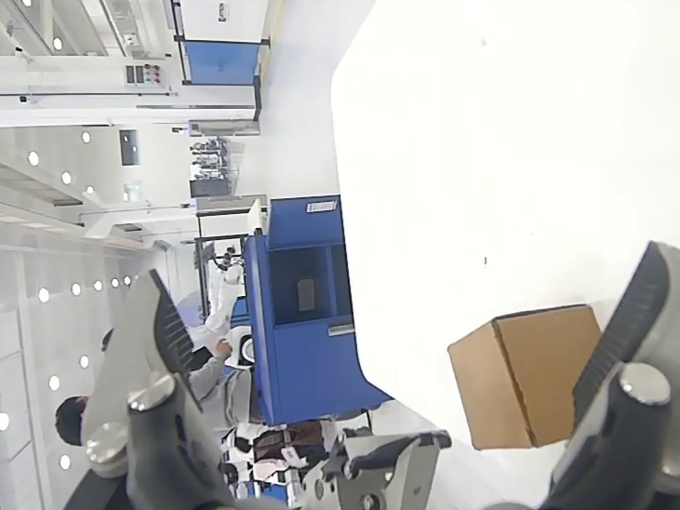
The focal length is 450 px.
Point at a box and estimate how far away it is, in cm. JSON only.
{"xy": [524, 378], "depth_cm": 28.9}
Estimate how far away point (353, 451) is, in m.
0.279
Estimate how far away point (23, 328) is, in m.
4.937
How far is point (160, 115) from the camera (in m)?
4.849
